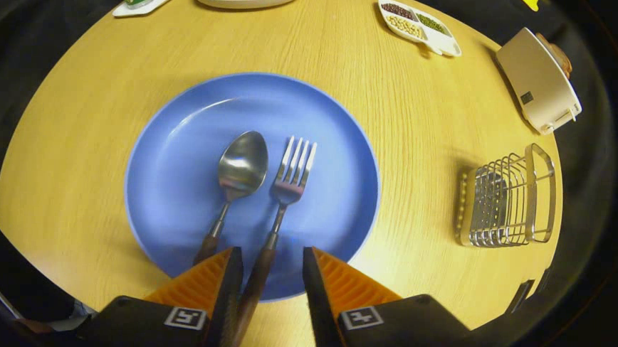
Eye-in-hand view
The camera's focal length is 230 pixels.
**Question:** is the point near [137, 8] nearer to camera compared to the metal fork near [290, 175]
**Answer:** No.

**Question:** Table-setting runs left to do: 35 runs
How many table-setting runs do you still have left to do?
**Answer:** 35 runs

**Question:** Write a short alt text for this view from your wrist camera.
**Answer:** A robot gripper reaches over a blue plate holding a spoon and a fork on a round wooden table.

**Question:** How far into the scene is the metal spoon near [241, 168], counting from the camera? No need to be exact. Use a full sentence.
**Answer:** Judging by eye, the metal spoon near [241, 168] is 7 inches from the camera.

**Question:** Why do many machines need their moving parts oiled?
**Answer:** Oil reduces friction between the parts, so they wear more slowly and run cooler.

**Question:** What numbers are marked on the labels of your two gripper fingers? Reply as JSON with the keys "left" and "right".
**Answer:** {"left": 5, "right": 4}

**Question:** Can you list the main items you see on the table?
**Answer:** Plate, spoon, fork, wire rack, toaster-like box, divided dish

